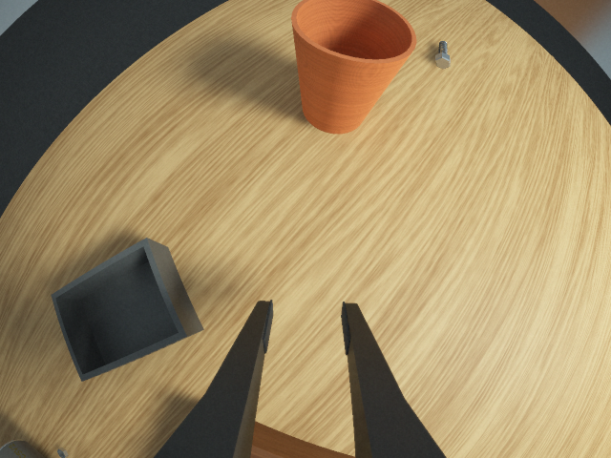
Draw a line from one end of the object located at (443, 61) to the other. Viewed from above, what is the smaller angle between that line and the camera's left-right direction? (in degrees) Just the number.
72
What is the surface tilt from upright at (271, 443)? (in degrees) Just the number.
0
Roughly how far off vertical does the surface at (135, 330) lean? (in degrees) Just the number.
90
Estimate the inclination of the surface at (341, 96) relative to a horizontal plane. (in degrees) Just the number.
83
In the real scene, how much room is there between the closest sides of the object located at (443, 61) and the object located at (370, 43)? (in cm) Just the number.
10.8
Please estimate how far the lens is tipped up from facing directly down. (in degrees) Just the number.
14
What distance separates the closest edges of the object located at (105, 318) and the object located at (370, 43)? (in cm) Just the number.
13.8
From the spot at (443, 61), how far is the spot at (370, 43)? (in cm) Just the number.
12.1
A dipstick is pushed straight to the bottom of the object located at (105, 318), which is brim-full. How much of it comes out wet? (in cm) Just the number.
3.0
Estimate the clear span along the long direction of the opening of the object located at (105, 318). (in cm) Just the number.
8.5
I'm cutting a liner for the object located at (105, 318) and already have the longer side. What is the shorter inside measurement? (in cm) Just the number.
5.5
